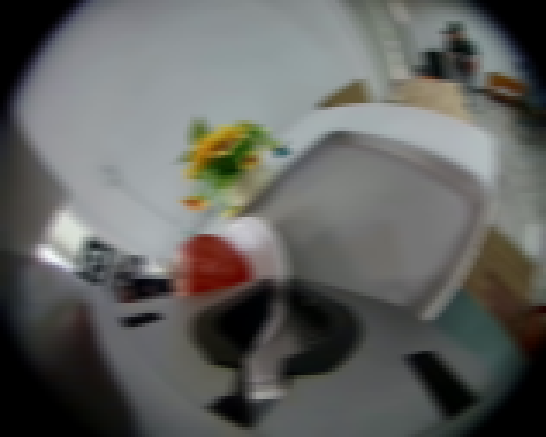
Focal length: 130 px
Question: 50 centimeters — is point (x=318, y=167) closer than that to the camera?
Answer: Yep.

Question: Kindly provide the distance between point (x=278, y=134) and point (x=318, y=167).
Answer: Approx. 54.4 centimeters.

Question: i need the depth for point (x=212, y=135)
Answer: Approx. 18.8 centimeters.

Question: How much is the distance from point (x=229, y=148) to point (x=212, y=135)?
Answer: Approx. 6.0 centimeters.

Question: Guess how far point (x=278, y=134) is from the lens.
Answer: Approx. 61.2 centimeters.

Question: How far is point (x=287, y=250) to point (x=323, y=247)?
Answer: Approx. 4.6 centimeters.

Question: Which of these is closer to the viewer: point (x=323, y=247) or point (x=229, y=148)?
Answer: Point (x=323, y=247).

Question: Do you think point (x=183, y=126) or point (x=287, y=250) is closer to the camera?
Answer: Point (x=287, y=250).

